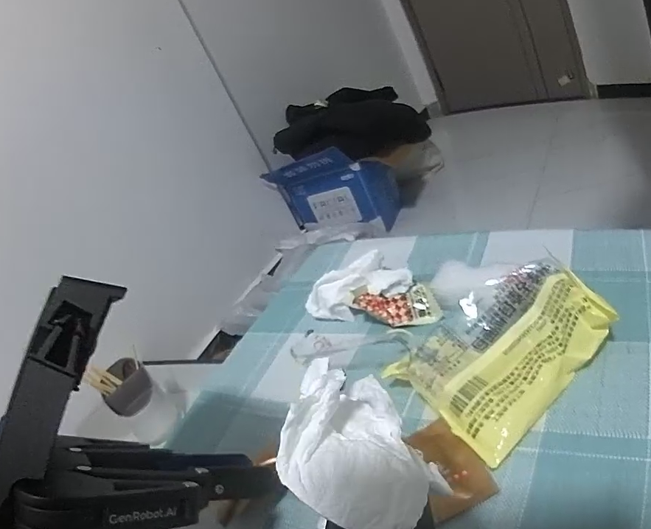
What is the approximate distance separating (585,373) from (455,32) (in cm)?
237.5

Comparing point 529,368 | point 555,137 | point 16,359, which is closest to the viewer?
point 529,368

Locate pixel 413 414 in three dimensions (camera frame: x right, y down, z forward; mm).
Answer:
(52, 87, 253)

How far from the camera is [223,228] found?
1260 mm

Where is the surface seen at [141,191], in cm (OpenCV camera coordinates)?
(-45.1, -20.1, 106.2)

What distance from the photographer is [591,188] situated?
1187 mm

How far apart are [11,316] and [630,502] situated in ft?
3.308

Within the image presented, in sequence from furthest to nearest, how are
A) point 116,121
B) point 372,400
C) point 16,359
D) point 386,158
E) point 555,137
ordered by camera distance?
point 555,137 → point 386,158 → point 116,121 → point 16,359 → point 372,400

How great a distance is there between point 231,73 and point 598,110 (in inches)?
61.67

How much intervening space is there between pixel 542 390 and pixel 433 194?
54.77 inches

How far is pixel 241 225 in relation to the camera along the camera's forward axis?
1.311 metres

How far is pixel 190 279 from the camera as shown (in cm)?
115.3

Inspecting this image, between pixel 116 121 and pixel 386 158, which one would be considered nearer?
pixel 116 121

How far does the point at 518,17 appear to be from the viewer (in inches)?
75.32

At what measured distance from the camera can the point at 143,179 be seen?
106.4 cm

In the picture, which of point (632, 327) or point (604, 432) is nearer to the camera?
point (604, 432)

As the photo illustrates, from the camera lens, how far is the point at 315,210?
1.451 meters

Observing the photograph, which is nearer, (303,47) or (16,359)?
(16,359)

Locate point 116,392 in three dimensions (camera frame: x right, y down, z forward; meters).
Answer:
(-0.414, 0.224, 0.798)

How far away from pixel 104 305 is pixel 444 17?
2.464m

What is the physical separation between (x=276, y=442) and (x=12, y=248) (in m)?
0.823

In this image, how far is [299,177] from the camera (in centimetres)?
138.2

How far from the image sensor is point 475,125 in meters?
2.069
